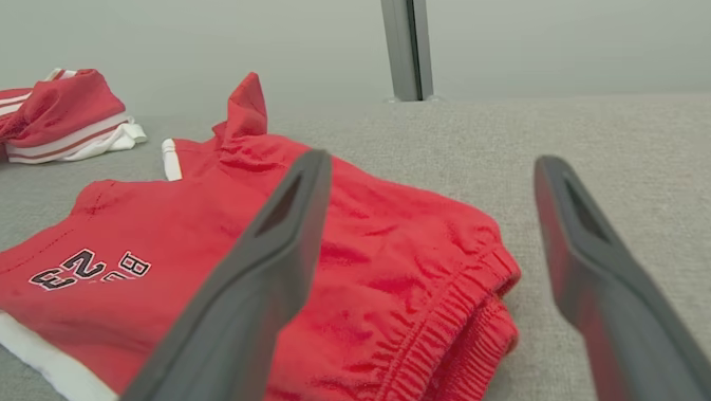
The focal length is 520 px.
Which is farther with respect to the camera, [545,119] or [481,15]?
[481,15]

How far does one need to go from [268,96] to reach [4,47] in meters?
0.482

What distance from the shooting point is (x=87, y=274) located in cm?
32.8

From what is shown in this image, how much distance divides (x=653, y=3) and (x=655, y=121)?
34.1 centimetres

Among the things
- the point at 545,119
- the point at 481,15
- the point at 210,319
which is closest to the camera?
the point at 210,319

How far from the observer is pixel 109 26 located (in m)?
0.868

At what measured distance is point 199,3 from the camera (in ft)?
2.628

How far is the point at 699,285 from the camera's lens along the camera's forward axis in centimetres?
23.8

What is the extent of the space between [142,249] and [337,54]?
52.4 centimetres

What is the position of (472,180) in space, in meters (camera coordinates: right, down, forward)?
(0.079, -0.014, 0.342)

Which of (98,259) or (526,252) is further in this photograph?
(98,259)

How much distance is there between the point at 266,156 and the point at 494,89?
0.499 metres

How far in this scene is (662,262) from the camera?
254 mm

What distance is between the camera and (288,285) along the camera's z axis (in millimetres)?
87

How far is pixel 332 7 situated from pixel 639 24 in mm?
436

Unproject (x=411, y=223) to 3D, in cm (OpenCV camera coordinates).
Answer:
(2.7, 1.1, 25.5)

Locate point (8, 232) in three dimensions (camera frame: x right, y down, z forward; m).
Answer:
(-0.239, 0.020, 0.399)

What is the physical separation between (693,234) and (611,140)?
0.116 m

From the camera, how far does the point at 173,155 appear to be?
0.428m

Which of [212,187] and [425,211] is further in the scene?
[212,187]

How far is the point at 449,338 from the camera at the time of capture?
0.196 m

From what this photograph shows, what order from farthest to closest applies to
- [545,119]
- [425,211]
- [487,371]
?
[545,119] → [425,211] → [487,371]

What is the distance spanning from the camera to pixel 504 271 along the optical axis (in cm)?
22.0
